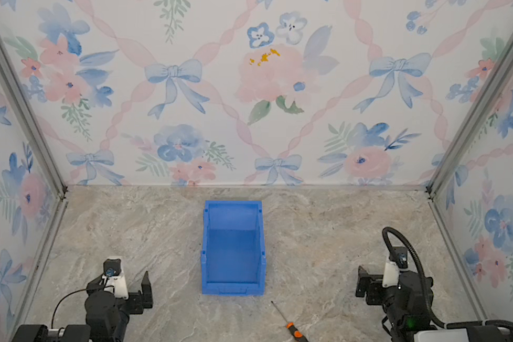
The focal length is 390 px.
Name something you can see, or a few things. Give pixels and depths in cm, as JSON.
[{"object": "orange black handled screwdriver", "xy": [295, 333], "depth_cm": 91.6}, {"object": "blue plastic storage bin", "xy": [233, 259], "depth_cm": 108.6}]
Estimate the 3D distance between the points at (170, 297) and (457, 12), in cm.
92.1
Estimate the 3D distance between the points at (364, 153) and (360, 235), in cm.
25.0
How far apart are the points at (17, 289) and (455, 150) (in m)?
1.27
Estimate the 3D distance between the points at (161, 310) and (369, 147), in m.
0.75
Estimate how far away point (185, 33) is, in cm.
89.9
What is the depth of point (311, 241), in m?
1.10
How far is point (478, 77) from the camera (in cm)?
97.6
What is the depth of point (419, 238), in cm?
110.4
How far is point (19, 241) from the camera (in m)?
1.06
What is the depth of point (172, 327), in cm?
93.7
